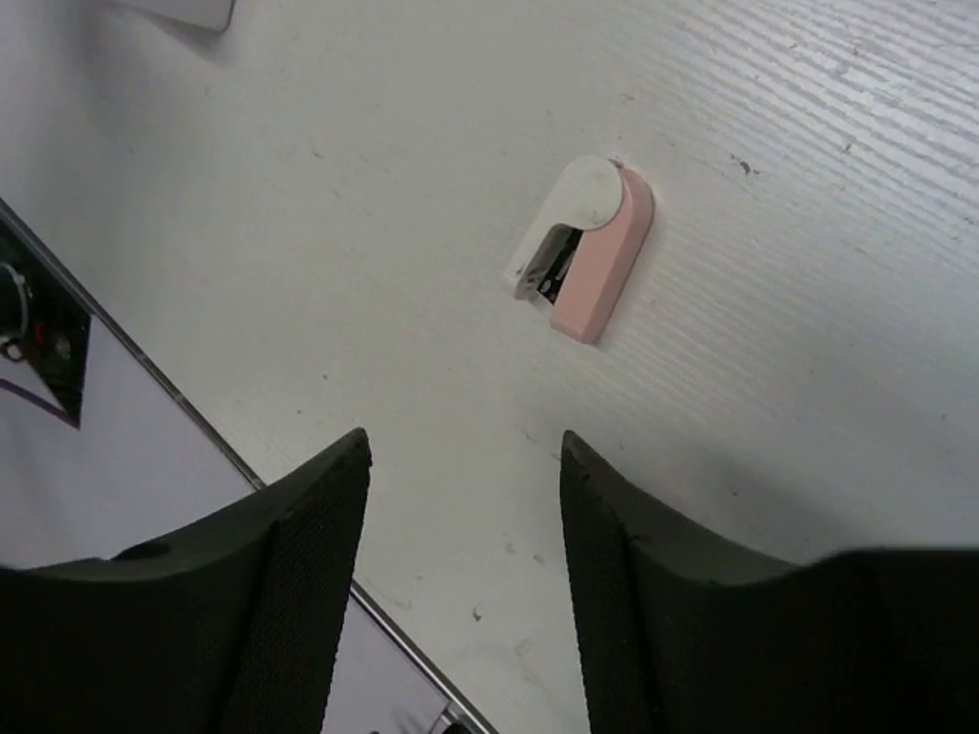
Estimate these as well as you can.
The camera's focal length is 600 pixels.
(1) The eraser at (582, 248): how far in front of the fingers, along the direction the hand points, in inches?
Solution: 3.7 in
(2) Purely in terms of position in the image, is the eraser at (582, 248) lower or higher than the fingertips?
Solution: higher
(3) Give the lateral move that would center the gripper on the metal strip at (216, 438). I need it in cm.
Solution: left 18.6 cm
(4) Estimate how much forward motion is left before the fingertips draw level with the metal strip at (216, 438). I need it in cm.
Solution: 14.7 cm
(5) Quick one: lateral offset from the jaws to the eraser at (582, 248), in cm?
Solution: right 3.9 cm
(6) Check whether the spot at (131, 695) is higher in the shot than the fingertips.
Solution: no
